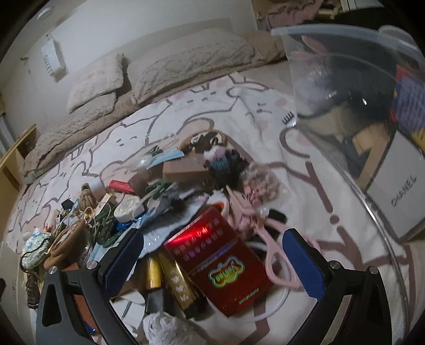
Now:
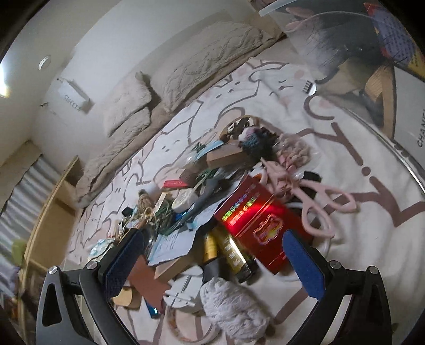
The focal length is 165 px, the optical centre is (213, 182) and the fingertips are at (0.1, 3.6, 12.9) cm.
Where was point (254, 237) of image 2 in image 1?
[209, 278]
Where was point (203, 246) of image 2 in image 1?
[146, 272]
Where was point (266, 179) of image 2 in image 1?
[228, 210]
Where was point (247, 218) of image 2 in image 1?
[204, 256]
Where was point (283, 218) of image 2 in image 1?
[245, 263]
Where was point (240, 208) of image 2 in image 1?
[197, 244]
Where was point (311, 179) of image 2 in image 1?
[277, 219]
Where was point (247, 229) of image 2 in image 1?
[203, 268]
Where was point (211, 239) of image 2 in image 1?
[155, 265]
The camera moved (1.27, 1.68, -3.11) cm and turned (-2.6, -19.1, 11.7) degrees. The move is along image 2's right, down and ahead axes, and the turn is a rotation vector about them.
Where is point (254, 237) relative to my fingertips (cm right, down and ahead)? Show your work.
In image 1: (209, 278)
Lens distortion: noticeable, but triangulation still works here
Corrected for the turn = (209, 278) rotated by (2.6, 19.1, -11.7) degrees = (285, 267)
Shift in x = 285 - 254 = 31 px
Pixels from centre = 285 - 213 = 72 px
Depth = (focal length * move right - pixels from centre * move ahead) / shift = (165 * 1.27 - 72 * (-3.11)) / 31 = (209.55 - (-223.92)) / 31 = 433.47 / 31 = 14.0 cm
Right of the camera: about 3.7 cm
Down from the camera: about 5.0 cm
Offset = (right, down, depth) - fingertips = (3.7, 5.0, 14.0) - (0.1, 3.6, 12.9) = (3.6, 1.4, 1.1) cm
Would the fingertips close on that exact spot? maybe
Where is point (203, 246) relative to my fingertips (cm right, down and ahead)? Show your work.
In image 1: (146, 272)
Lens distortion: too large to triangulate
Estimated depth: about 20.0 cm
Right of the camera: about -1.3 cm
Down from the camera: about 8.2 cm
Offset = (right, down, depth) - fingertips = (-1.3, 8.2, 20.0) - (0.1, 3.6, 12.9) = (-1.4, 4.6, 7.1) cm
Would the fingertips close on that exact spot? no
